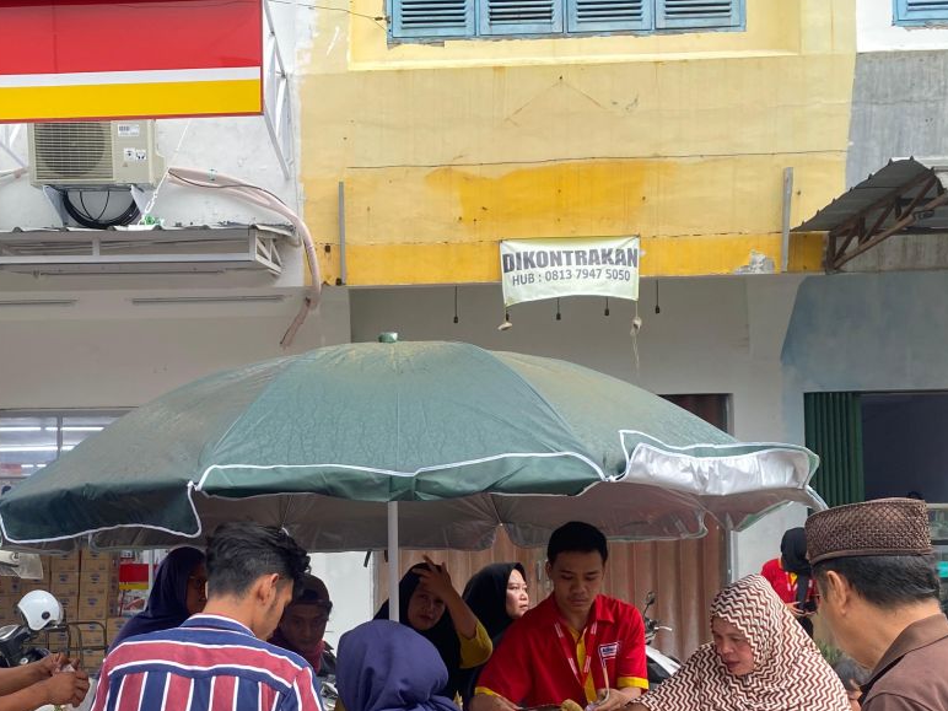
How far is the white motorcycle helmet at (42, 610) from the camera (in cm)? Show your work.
Opposite edges: (30, 591), (52, 626)
Actual size ≈ 24.7 cm
Size in the image = sqrt((52 - 30)^2 + (626 - 591)^2) = 41 px
Focal length ≈ 1230 px
Distance = focal length * actual size / size in the image = 1230 * 24.7 / 41 = 741.0 cm
